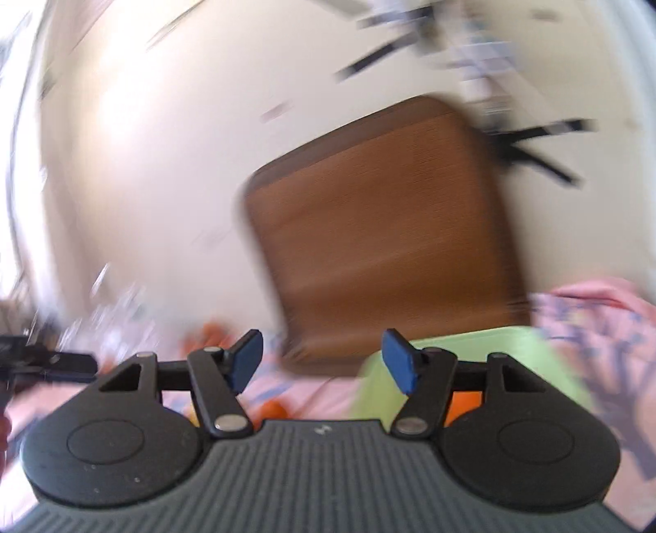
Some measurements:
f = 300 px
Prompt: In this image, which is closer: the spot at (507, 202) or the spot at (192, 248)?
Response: the spot at (507, 202)

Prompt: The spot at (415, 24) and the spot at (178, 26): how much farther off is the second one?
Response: 14.9 centimetres

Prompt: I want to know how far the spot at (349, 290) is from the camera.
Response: 43.5 centimetres

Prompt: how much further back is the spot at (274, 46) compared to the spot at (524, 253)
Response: 6.3 centimetres

